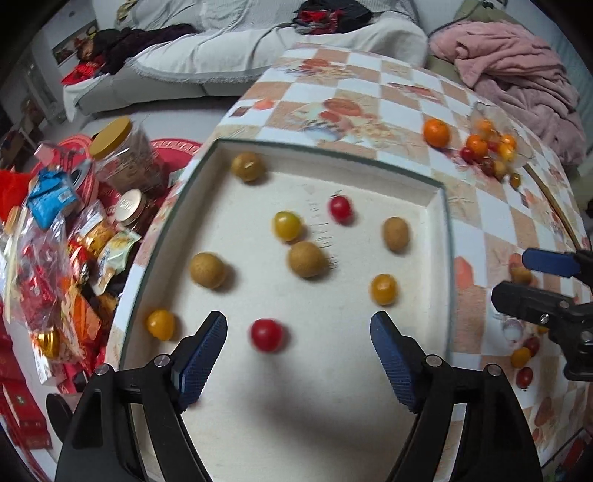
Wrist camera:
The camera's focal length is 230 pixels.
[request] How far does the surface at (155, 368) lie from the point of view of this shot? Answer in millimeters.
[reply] 64
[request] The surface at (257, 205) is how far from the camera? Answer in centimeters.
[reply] 18.8
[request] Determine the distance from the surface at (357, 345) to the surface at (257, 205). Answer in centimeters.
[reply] 13.5
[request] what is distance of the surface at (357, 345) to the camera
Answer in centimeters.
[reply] 14.5
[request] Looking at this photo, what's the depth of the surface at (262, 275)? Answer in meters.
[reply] 0.164
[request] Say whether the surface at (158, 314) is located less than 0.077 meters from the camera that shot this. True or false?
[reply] False.
